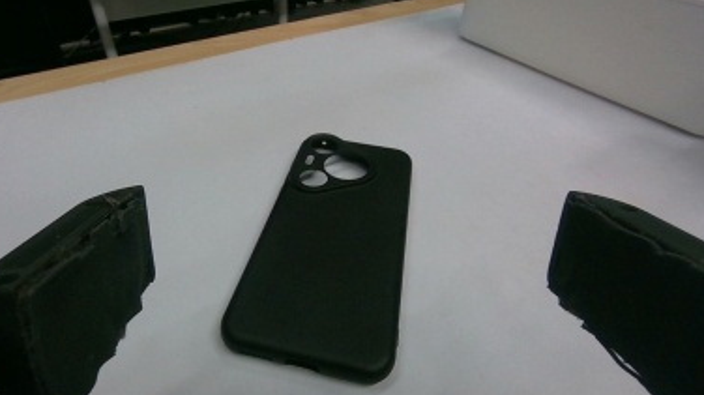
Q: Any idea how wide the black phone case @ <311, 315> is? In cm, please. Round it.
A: Close to 7 cm.
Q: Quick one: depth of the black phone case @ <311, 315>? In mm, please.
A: Approximately 182 mm.
